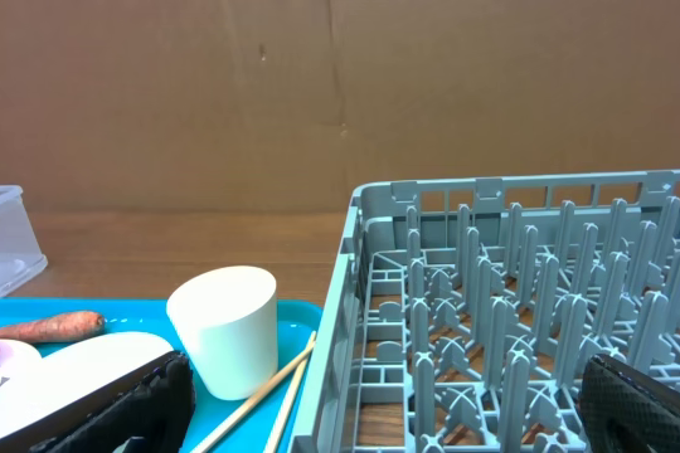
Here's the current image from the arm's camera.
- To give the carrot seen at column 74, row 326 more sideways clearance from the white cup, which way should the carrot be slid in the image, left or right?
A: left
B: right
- A
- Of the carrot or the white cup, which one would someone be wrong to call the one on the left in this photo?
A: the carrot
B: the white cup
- B
